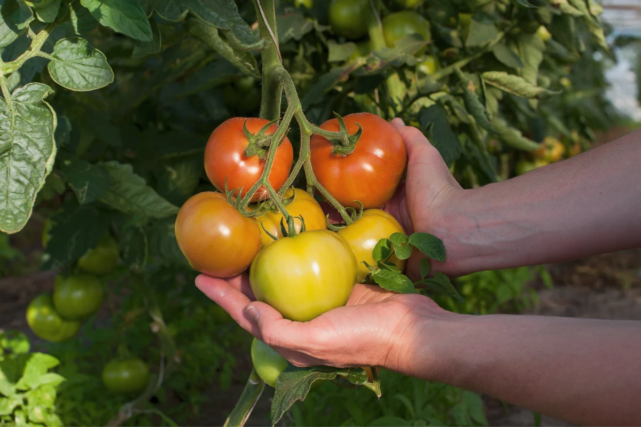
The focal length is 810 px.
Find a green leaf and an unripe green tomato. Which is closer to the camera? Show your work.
Green leaf: at (133, 193), depth ≈ 72.9 cm
Unripe green tomato: at (304, 275), depth ≈ 57.2 cm
Comparison: 57.2 < 72.9
Closer to the camera: unripe green tomato
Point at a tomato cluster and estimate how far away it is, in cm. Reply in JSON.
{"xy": [298, 234], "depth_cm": 59.5}
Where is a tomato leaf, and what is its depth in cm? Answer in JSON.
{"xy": [79, 66], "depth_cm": 54.1}
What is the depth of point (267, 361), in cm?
64.0
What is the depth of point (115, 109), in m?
0.859
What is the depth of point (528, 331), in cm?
55.8
